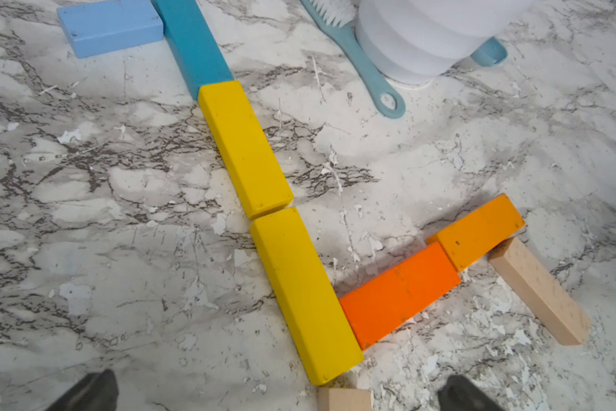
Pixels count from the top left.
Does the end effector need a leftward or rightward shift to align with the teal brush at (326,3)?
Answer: right
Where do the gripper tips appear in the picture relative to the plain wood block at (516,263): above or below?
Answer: below
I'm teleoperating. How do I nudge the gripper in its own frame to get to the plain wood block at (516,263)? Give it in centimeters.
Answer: right: 17.7 centimeters; down: 6.6 centimeters; forward: 13.8 centimeters
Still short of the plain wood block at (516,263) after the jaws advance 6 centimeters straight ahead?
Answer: yes
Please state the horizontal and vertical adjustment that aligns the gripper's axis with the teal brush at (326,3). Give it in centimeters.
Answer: right: 4.9 centimeters; up: 9.2 centimeters
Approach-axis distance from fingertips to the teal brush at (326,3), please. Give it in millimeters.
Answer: about 283 millimeters
